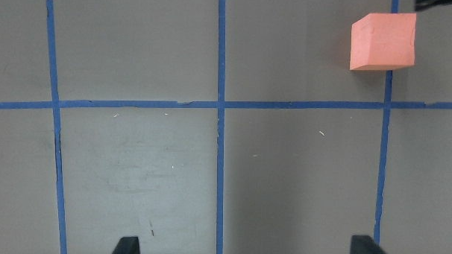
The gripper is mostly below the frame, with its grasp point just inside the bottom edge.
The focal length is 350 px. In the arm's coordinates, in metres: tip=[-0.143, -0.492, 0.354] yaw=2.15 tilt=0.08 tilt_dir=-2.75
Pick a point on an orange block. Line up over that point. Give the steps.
Orange block: at (381, 42)
Spot straight below the gripper: (229, 153)
Offset right in the image ≈ 0.190 m
Offset up in the image ≈ 0.145 m
Image right, in the arm's axes = (cos(yaw), sin(yaw)) = (cos(2.15), sin(2.15)) = (-0.547, 0.837)
Image up, in the arm's axes = (-sin(yaw), cos(yaw)) = (-0.837, -0.547)
Move = offset right × image right + offset up × image up = 0.190 × (-0.547, 0.837) + 0.145 × (-0.837, -0.547) = (-0.225, 0.080) m
Goal = tip + move = (-0.143, -0.492) + (-0.225, 0.080) = (-0.368, -0.412) m
Distance to move = √((-0.225)² + 0.080²) = 0.239 m
Lined up before the move (within 0.02 m)? 0.239 ≥ 0.02, so no
